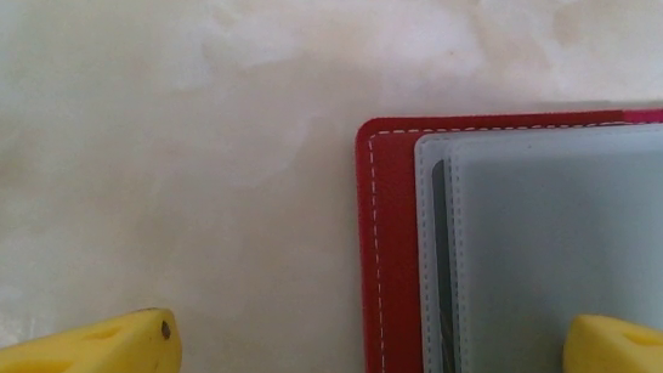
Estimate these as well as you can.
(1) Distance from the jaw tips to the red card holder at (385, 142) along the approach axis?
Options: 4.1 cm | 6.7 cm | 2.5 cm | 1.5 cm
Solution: 2.5 cm
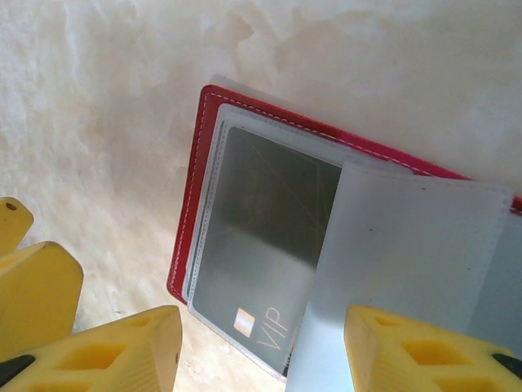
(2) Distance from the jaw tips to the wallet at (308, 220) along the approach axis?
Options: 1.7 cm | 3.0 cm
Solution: 3.0 cm
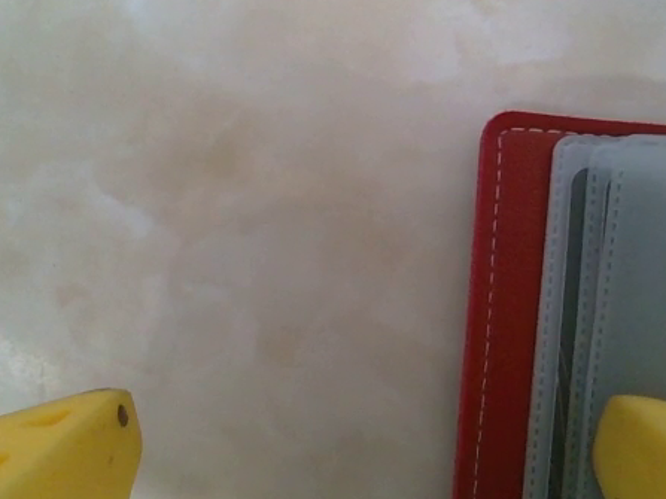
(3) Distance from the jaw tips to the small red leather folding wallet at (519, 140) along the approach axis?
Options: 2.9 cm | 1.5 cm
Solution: 2.9 cm
